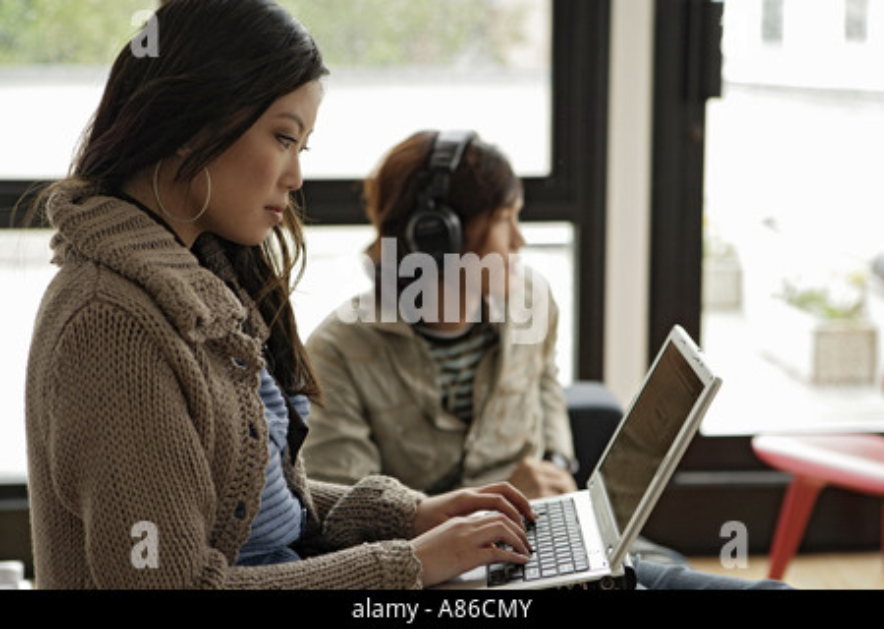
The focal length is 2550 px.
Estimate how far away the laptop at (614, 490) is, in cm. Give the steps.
Edges: (679, 326), (445, 589)
Real span: about 39.0 cm
Span in the image = sqrt((679 - 445)^2 + (589 - 326)^2) = 352 px
Distance from the camera = focal length * real span / span in the image = 2550 * 39.0 / 352 = 282.5 cm
